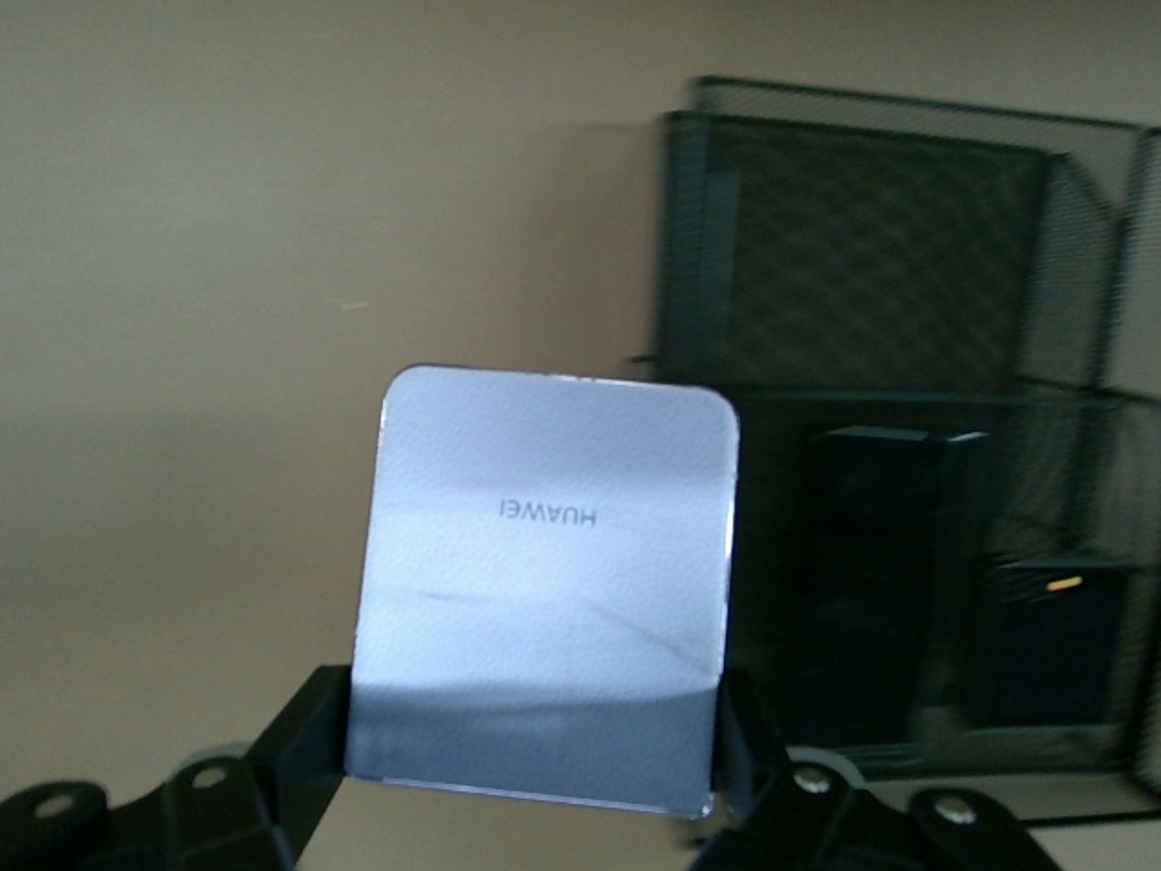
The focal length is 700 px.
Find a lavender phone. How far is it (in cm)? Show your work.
Location: (546, 619)
Opposite edges: (525, 796), (567, 376)
Span in the image = √((567 − 525)² + (796 − 376)²) = 422 px
Actual span ≈ 8.5 cm
Depth = focal length × actual span / span in the image = 700 × 8.5 / 422 = 14.1 cm
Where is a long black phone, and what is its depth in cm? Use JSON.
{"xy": [875, 581], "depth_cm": 30.8}
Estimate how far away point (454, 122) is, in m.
0.38
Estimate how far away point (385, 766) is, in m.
0.14
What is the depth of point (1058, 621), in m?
0.32
